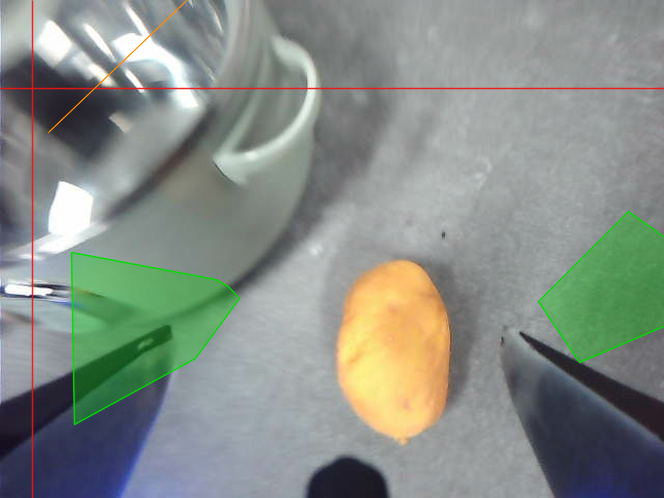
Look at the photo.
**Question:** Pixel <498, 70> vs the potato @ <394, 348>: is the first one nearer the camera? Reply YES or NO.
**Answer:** NO

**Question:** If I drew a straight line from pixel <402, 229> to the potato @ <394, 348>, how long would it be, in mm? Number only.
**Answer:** 103

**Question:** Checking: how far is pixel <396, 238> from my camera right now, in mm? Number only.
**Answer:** 315

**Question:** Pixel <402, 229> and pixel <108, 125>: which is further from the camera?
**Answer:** pixel <108, 125>

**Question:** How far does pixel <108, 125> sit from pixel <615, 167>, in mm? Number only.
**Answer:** 367

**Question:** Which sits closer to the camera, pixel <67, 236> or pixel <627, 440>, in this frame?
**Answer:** pixel <627, 440>

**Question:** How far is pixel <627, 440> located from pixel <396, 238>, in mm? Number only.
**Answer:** 254

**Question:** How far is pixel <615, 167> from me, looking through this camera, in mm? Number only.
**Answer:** 300

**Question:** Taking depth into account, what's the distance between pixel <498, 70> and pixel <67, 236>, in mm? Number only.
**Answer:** 298

